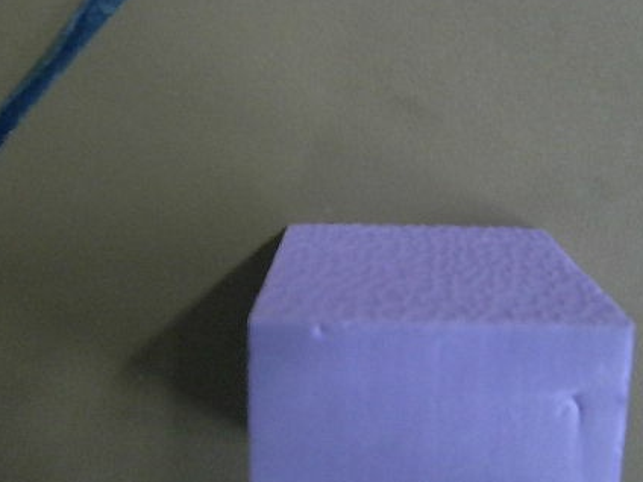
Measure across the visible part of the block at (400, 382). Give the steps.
True span ≈ 6.2 cm
Opposite edges: (250, 382), (628, 382)
Span in the image = 628 - 250 = 378 px
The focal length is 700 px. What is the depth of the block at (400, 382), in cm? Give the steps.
Distance = focal length · true span / span in the image = 700 · 6.2 / 378 = 11.5 cm
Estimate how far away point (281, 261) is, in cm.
14.3
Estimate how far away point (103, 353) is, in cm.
17.5
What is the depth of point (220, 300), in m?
0.172
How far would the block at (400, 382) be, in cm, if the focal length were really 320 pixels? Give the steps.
Distance = focal length · true span / span in the image = 320 · 6.2 / 378 = 5.2 cm
